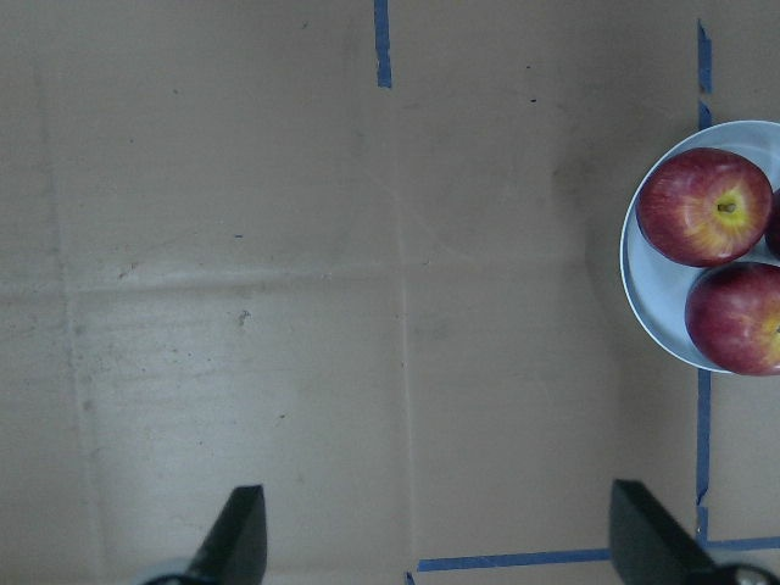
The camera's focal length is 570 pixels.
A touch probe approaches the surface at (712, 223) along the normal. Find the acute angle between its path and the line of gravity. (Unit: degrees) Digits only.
4
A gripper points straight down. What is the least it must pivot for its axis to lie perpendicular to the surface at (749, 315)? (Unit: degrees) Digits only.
30
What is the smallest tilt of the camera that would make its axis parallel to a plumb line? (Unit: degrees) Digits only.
6
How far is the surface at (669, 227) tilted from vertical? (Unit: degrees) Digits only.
25
